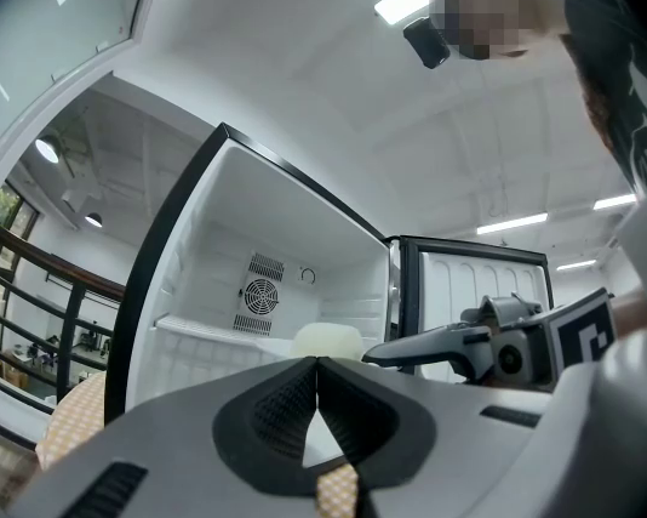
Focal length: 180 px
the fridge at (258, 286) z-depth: 0.38 meters
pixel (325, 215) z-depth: 0.31 meters
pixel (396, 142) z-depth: 2.35 meters
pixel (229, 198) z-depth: 0.28 meters
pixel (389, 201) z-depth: 2.88 meters
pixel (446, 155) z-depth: 2.36 meters
